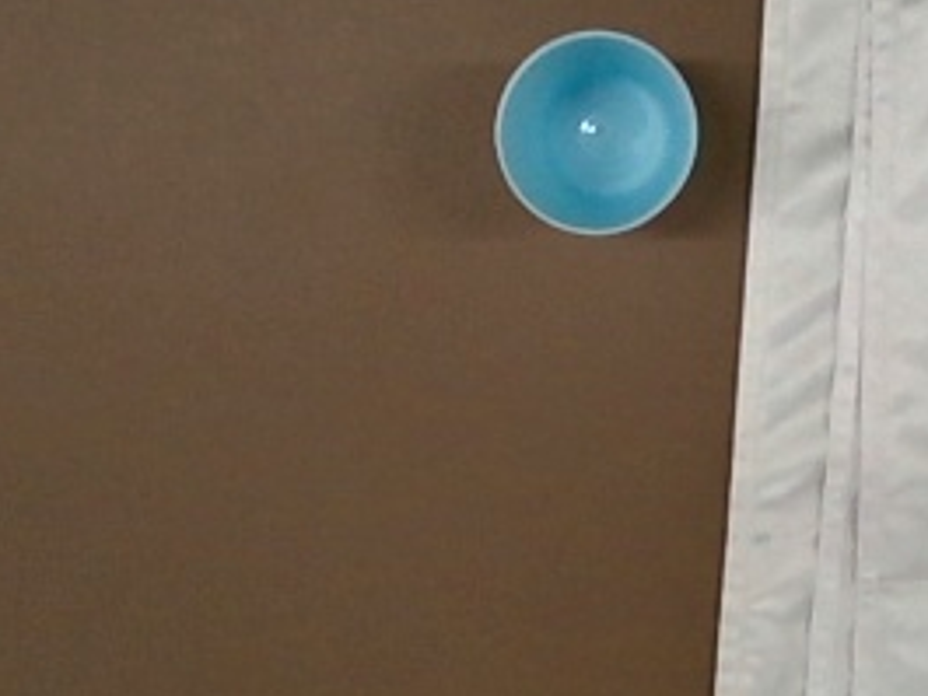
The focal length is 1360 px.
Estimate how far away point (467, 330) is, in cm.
60.9
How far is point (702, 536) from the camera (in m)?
0.618
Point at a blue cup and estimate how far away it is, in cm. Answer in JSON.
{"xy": [600, 113], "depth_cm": 58.9}
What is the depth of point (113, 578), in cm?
62.7
